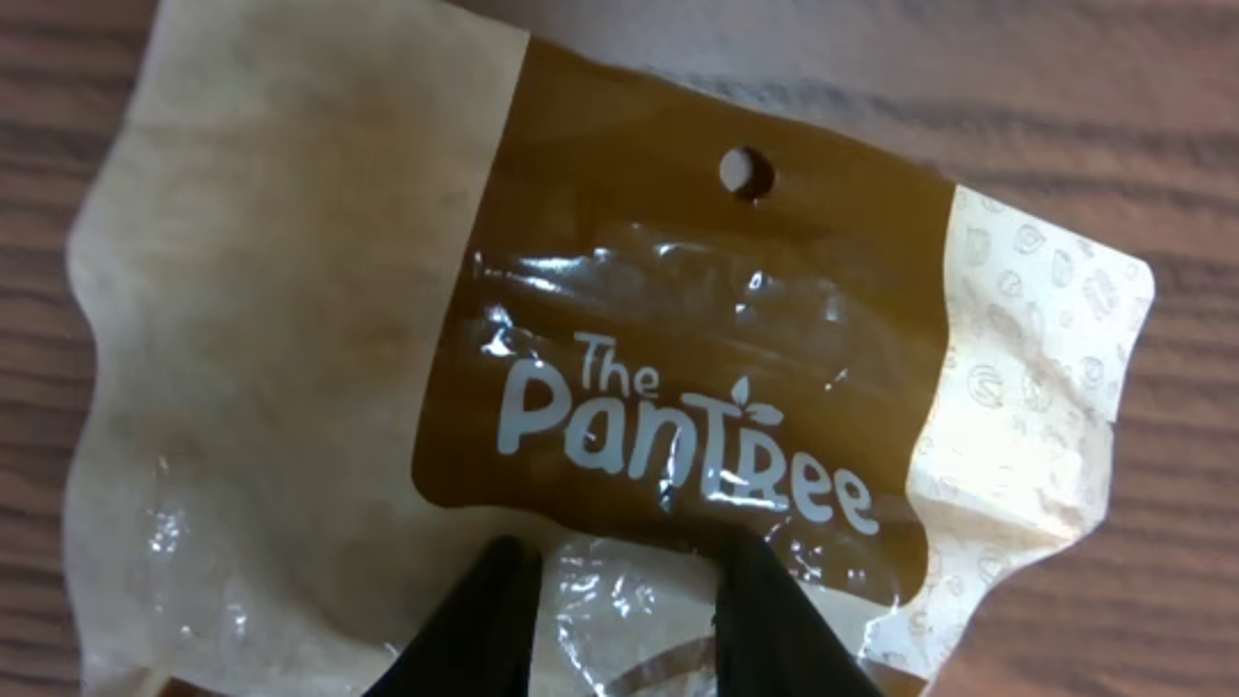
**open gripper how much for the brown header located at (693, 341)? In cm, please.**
6.7 cm

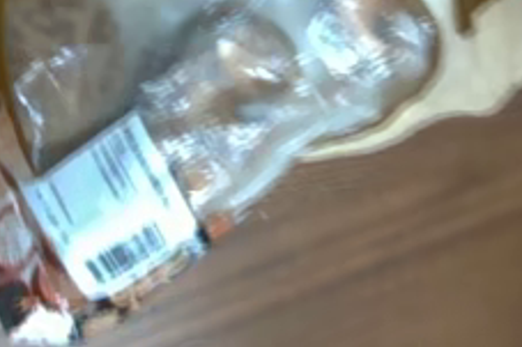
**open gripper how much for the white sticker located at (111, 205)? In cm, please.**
3.7 cm

